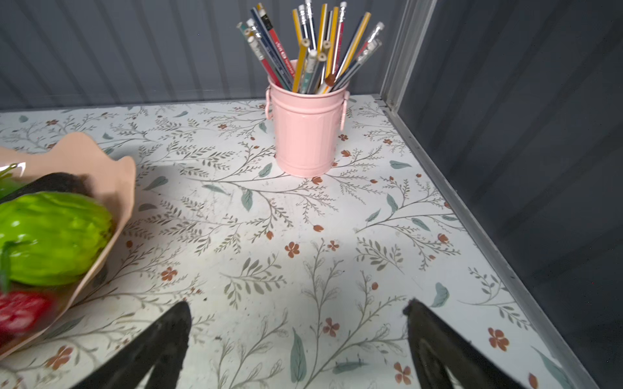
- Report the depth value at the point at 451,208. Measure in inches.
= 11.0
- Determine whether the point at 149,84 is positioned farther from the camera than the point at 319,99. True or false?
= True
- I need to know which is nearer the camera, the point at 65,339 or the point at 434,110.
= point at 65,339
